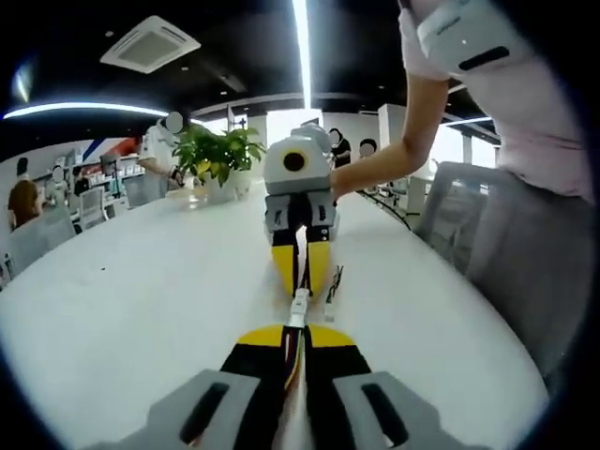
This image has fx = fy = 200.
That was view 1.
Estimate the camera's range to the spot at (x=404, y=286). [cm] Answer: 20.1 cm
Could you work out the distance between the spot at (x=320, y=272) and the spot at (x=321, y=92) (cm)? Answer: 541.6 cm
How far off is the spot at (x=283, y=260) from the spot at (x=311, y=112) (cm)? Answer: 577.6 cm
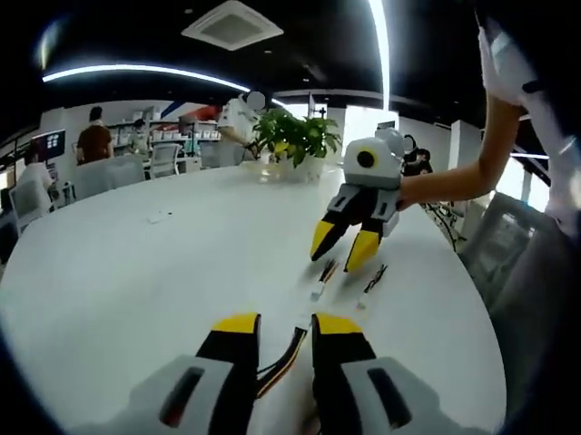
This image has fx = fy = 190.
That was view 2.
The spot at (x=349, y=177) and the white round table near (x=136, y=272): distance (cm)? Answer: 30.7 cm
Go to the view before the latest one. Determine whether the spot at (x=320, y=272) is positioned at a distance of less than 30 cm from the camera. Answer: yes
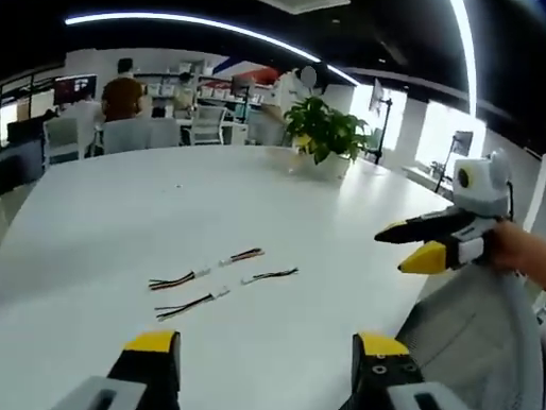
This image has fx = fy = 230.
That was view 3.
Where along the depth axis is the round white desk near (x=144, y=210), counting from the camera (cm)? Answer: 43.7 cm
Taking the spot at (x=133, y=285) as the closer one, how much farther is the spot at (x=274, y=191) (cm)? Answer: 42.3 cm
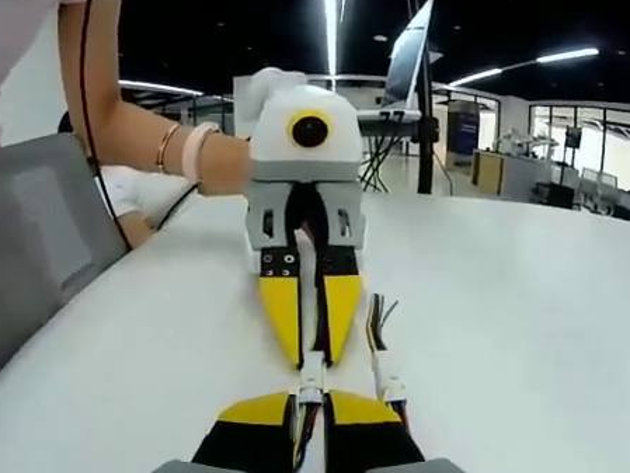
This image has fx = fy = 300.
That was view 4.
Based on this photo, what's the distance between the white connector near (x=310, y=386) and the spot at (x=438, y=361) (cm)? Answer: 7.1 cm
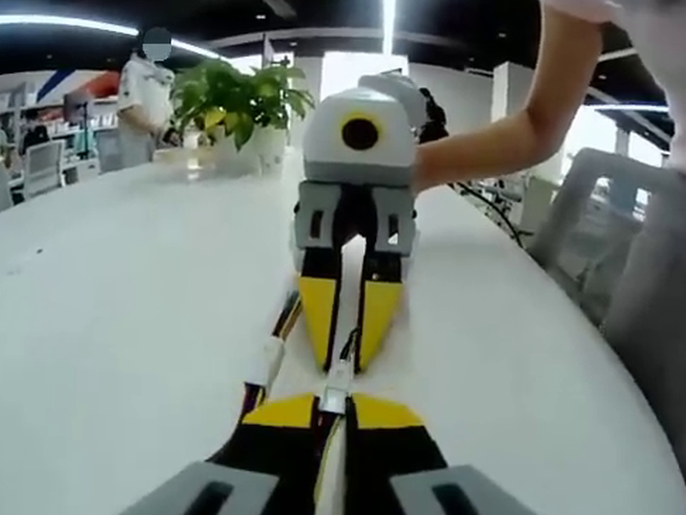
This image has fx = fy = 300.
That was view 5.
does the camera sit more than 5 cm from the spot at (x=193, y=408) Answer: yes
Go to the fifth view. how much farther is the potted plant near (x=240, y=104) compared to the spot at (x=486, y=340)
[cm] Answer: 43.8 cm
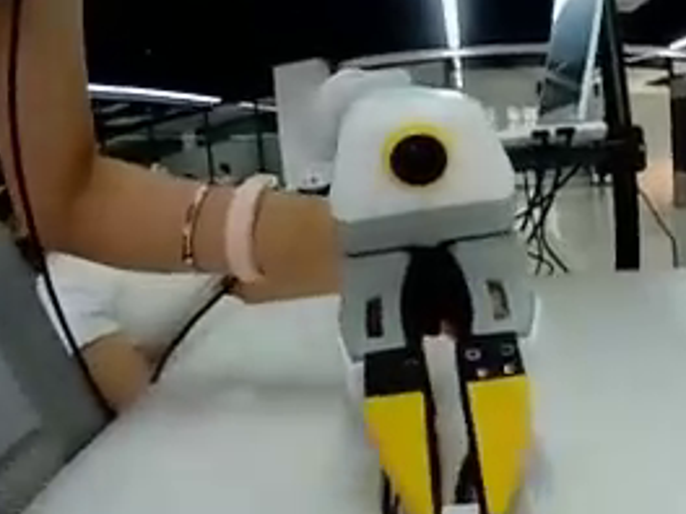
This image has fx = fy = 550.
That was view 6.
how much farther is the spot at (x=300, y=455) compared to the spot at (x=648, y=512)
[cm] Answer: 9.4 cm
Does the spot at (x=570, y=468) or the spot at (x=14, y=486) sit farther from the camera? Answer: the spot at (x=14, y=486)
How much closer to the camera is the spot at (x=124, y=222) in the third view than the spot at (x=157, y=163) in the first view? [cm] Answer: 64.1 cm
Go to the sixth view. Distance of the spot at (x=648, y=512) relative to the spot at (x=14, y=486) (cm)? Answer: 31.5 cm
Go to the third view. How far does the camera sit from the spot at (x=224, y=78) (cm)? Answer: 537.1 cm
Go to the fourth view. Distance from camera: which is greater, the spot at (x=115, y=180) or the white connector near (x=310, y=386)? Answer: the spot at (x=115, y=180)
